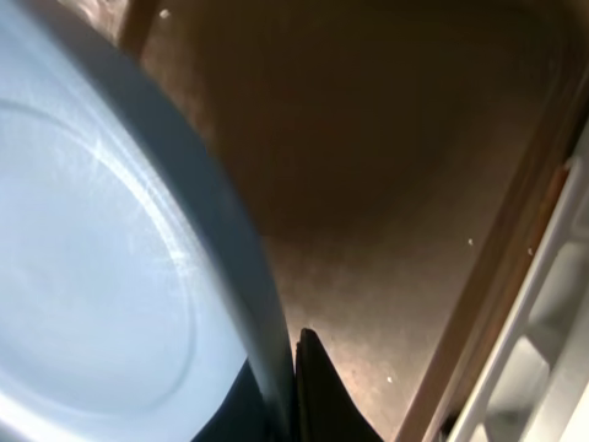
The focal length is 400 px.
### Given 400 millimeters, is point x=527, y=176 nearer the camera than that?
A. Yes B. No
A.

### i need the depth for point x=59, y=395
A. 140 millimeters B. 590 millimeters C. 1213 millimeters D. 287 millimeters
A.

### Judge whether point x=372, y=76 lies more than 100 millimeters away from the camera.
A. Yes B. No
A.

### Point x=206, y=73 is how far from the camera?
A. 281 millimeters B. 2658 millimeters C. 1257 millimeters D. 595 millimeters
A.

